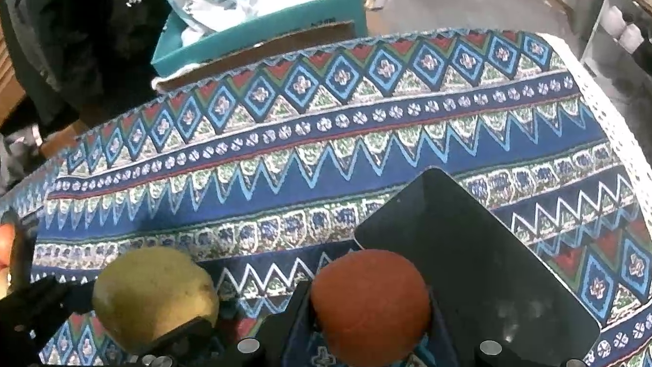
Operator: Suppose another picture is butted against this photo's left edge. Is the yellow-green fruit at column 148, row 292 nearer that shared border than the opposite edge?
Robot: yes
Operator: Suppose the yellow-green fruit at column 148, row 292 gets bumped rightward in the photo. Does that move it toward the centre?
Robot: yes
